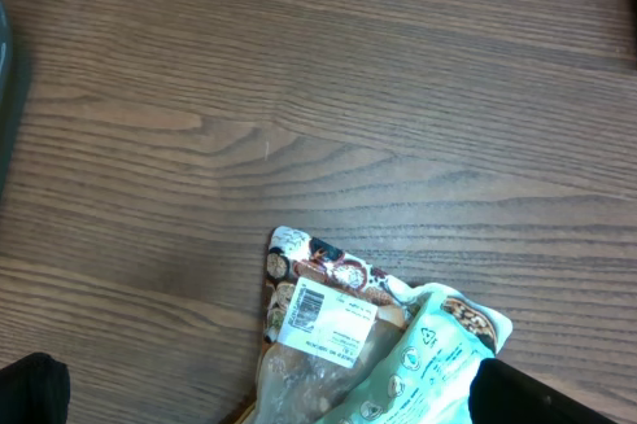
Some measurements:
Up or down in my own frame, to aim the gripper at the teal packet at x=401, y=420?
down

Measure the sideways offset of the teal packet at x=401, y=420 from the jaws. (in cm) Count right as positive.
7.3

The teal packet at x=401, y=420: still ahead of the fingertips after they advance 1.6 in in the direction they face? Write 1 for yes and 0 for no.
1

